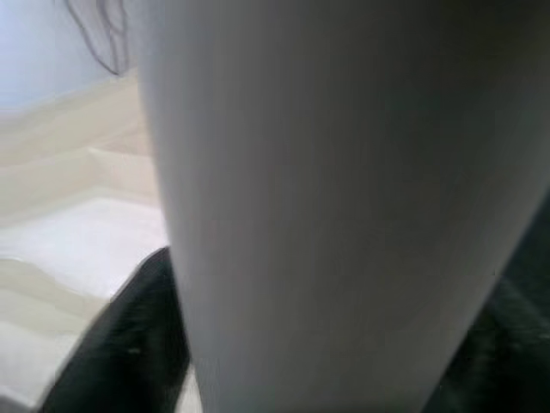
sensor-to-point (199, 116) distance (centimeters) ... 5
farther from lens, point (213, 72) or point (146, 274) ... point (146, 274)
range to point (193, 49) (centimeters) ... 4
Distance (point (199, 116), point (491, 393)) (centimeters) ... 7
dist point (172, 385) to point (193, 49) (centimeters) ... 6
estimated 3D distance, point (213, 72) to point (210, 151) (centimeters) ... 1
